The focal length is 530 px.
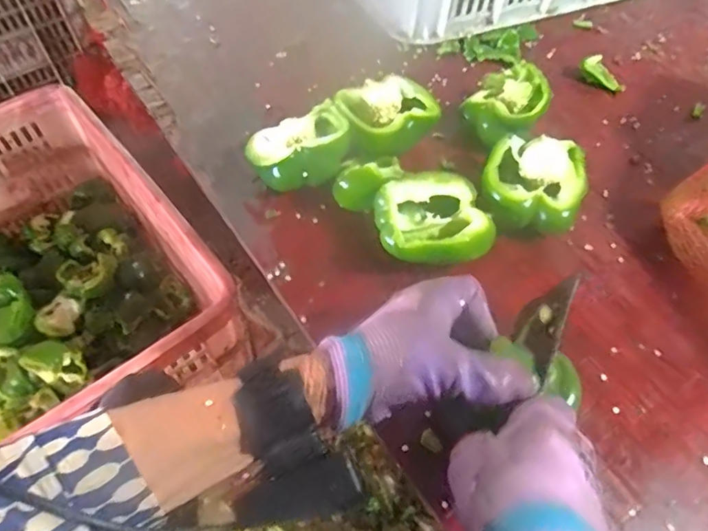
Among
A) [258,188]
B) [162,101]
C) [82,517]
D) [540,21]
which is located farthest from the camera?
[540,21]

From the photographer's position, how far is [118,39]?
0.631 m

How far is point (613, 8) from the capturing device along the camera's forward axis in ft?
2.537

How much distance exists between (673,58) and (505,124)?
0.361m

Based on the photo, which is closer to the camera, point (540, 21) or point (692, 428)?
point (692, 428)

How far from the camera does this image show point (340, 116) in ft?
1.624

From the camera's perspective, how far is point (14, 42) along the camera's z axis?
1.162 metres

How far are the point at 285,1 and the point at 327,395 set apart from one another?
0.572 metres

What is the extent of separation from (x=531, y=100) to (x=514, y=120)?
40 mm

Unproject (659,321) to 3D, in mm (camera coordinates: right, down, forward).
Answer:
(248, 46, 429)

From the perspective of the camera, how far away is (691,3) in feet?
2.697

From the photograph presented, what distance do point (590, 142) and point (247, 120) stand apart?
363 mm

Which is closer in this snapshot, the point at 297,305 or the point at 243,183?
the point at 297,305

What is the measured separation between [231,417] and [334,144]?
0.868 ft

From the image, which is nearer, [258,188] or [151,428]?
[151,428]

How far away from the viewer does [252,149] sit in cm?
46.0

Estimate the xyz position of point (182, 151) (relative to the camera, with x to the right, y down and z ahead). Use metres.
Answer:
(-0.168, -0.112, 0.517)

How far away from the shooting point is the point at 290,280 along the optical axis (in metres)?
0.433

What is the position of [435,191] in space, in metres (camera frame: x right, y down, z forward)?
(0.069, -0.062, 0.444)

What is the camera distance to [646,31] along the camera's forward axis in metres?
0.742

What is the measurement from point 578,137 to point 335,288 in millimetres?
325

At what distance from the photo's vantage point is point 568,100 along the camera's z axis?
0.607 m

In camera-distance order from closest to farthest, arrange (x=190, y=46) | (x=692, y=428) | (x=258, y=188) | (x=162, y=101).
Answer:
(x=692, y=428)
(x=258, y=188)
(x=162, y=101)
(x=190, y=46)
